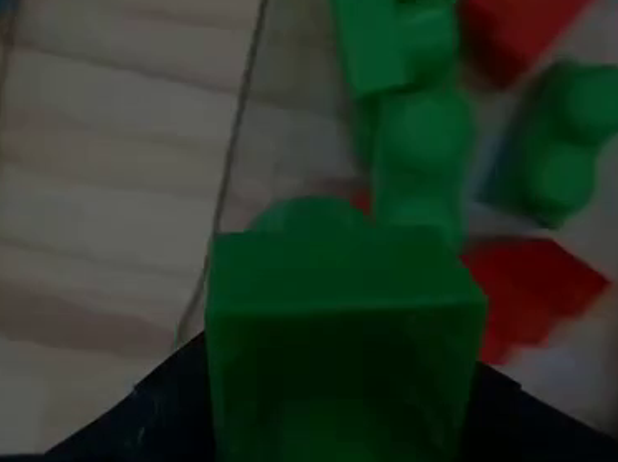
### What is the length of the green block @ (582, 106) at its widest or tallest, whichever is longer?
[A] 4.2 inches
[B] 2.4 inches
B

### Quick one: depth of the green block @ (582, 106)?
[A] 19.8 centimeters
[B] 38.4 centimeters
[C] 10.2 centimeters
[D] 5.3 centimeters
A

